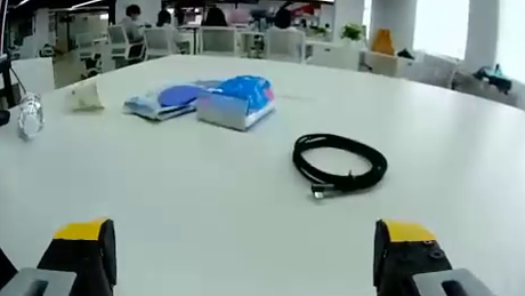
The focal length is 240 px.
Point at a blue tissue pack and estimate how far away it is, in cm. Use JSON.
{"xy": [234, 105], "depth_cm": 39.3}
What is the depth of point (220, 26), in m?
3.460
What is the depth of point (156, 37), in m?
3.688
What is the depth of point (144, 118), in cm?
43.6
